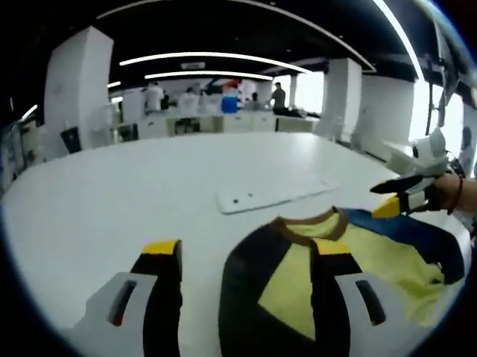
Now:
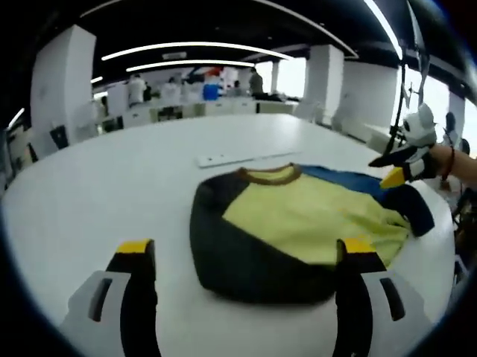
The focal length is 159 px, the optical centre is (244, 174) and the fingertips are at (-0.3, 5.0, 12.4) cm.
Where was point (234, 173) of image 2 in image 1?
[270, 227]
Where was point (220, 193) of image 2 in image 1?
[256, 264]
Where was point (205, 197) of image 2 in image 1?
[236, 274]
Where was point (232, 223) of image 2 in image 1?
[270, 312]
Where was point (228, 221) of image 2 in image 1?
[265, 309]
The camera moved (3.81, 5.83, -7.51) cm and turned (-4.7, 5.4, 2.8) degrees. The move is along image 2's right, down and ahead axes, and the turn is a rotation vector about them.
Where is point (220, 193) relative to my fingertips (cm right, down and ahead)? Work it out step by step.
Match in image 1: (256, 264)
Lens distortion: too large to triangulate
Depth ~ 24.1 cm
Right of the camera = (x - centre x) * depth / focal length = (220 - 244) * 24.1 / 159 = -3.6 cm
Down from the camera = (y - centre y) * depth / focal length = (193 - 174) * 24.1 / 159 = 2.9 cm
Offset = (right, down, depth) - fingertips = (-3.6, 2.9, 24.1) - (-0.3, 5.0, 12.4) = (-3.3, -2.1, 11.7) cm
If I closed now, would that point be between the fingertips? no
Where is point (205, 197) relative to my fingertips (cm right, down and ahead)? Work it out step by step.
Match in image 1: (236, 274)
Lens distortion: too large to triangulate
Depth ~ 21.5 cm
Right of the camera ~ -5.4 cm
Down from the camera ~ 3.2 cm
Offset = (right, down, depth) - fingertips = (-5.4, 3.2, 21.5) - (-0.3, 5.0, 12.4) = (-5.1, -1.8, 9.1) cm
If I closed now, would that point be between the fingertips? no
